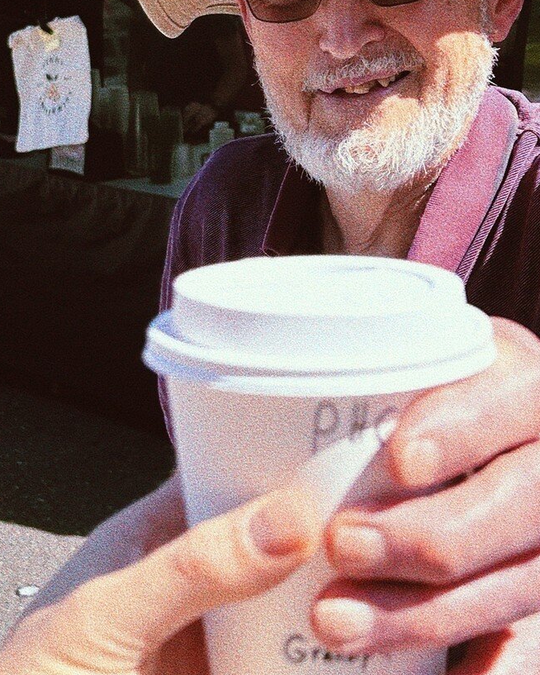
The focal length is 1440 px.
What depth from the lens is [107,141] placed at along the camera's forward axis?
20.0 feet

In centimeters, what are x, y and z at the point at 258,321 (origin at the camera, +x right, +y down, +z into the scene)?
(-1, -1, 79)

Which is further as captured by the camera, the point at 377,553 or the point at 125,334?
the point at 125,334

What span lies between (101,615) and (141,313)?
16.1 ft

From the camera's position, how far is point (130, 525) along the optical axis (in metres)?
0.93

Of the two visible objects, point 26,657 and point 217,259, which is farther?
point 217,259

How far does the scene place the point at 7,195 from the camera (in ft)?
20.3

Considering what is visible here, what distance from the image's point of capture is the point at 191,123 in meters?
6.28

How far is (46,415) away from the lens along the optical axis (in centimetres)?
607

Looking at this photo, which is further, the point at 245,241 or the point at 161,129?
the point at 161,129

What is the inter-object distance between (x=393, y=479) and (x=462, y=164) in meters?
0.90

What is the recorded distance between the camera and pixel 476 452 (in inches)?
31.6

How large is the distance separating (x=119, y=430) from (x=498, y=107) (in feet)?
14.1

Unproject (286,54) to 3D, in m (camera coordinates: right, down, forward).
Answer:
(0.02, -0.36, 1.81)

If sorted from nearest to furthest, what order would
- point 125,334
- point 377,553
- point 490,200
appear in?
point 377,553 < point 490,200 < point 125,334

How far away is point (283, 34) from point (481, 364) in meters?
1.06

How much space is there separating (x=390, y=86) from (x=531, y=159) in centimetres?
22

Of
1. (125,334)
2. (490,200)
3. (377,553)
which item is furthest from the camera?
(125,334)

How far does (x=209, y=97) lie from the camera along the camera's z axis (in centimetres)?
658

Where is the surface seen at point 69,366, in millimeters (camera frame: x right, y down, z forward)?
(-829, 114, 6113)

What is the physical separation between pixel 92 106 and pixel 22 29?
1.78 ft

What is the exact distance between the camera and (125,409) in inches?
231

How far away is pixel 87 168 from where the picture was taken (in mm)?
6008
